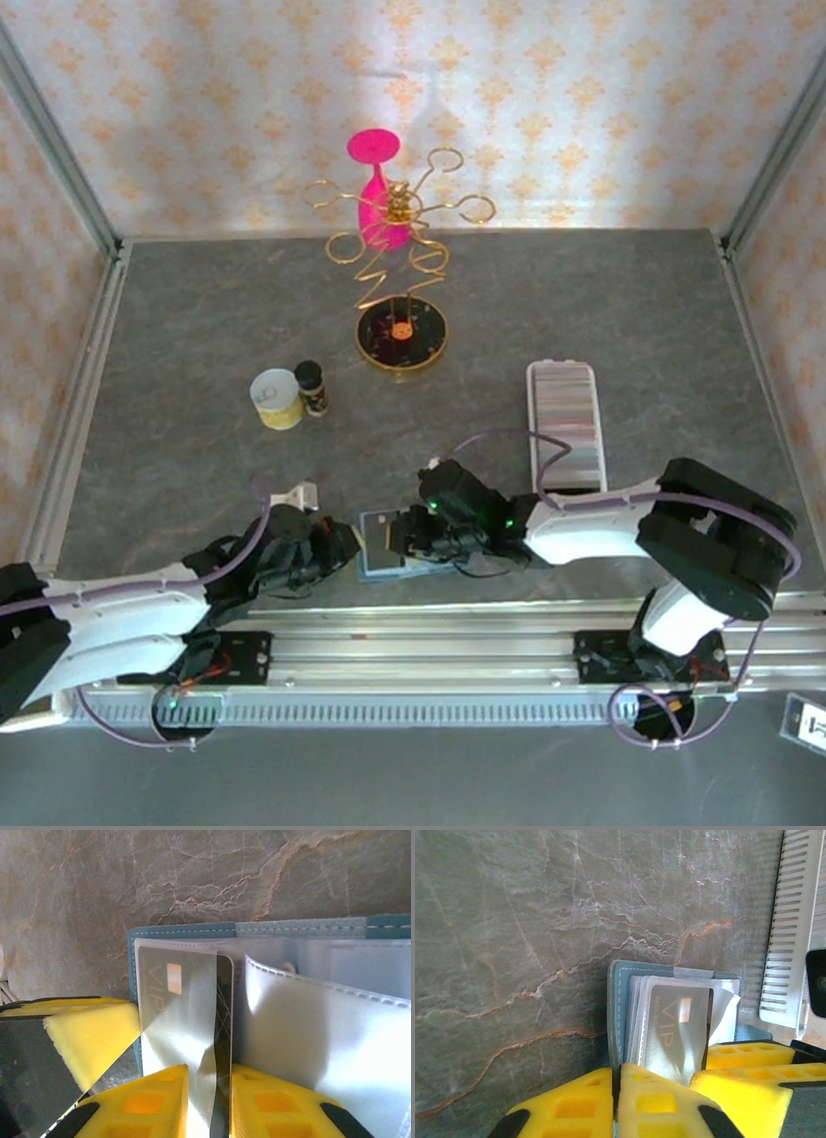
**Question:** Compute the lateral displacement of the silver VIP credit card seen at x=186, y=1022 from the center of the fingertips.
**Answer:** Left: 0.009m

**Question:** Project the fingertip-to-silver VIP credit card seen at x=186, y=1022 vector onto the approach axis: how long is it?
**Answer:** Around 0.010m

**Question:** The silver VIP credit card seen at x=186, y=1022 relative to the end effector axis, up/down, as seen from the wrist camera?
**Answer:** Up: 0.017m

